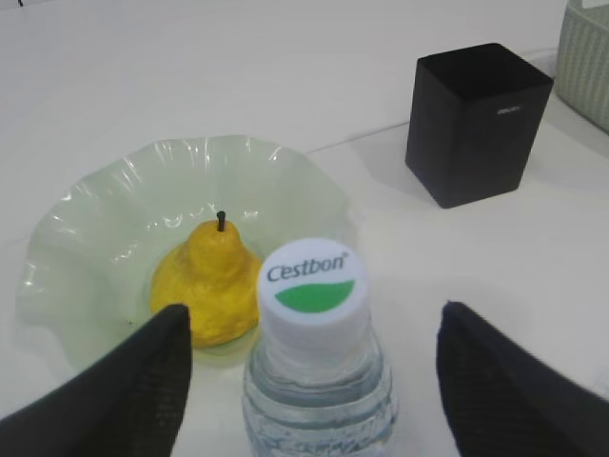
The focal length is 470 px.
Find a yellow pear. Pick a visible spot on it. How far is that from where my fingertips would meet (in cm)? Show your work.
Where the fingertips would meet: pixel (314, 336), depth ≈ 12.0 cm
Yellow pear: pixel (207, 275), depth ≈ 26.7 cm
Ahead = object depth - fingertip depth = 26.7 - 12.0 = 14.7 cm
Right of the fingertips ≈ -5.8 cm
Down from the fingertips ≈ 0.4 cm
Straight-line distance = √(ahead² + right² + down²) = √(14.7² + (-5.8)² + 0.4²) = 15.8 cm
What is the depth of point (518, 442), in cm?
8.0
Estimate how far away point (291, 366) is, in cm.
13.4
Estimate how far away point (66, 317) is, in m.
0.287
